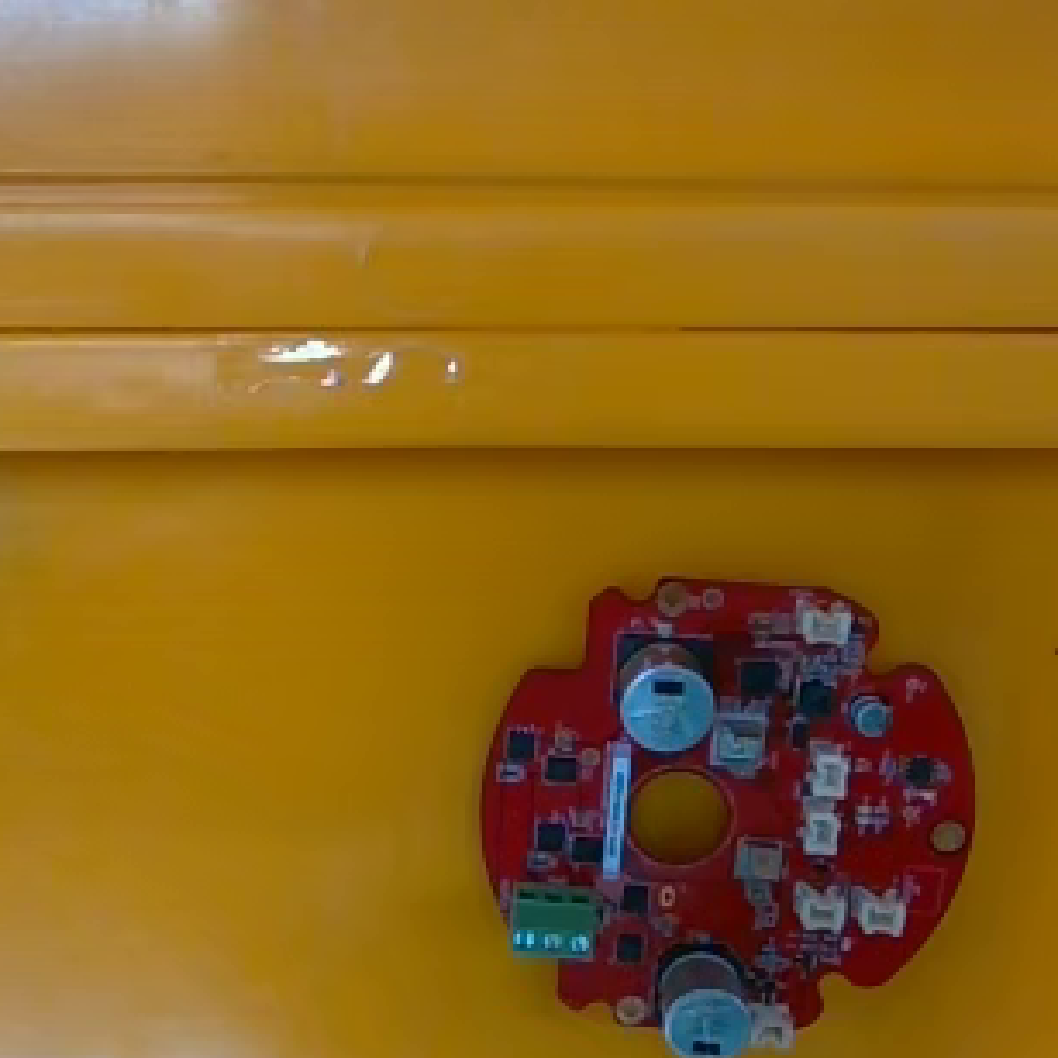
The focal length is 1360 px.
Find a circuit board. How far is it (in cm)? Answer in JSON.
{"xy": [849, 815], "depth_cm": 25.3}
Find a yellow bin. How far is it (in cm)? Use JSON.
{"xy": [125, 273], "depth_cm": 16.9}
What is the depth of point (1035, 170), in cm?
23.4
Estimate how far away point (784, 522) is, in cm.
25.0
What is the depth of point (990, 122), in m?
0.231
